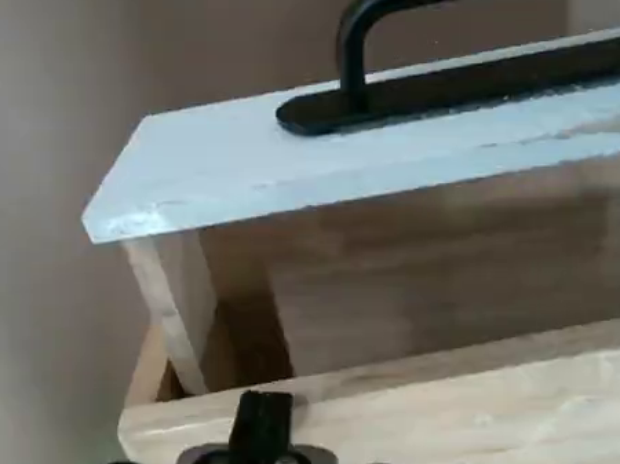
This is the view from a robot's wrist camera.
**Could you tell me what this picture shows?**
It's a close-up of a light wooden box-like piece with an open drawer whose white-painted front carries a black handle, and part of a dark gripper shows at the bottom edge.

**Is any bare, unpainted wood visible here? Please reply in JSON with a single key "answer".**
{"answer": "yes"}

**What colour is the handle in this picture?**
The handle is black.

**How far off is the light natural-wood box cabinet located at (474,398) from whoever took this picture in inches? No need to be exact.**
6

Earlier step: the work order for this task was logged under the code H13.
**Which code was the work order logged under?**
Code H13

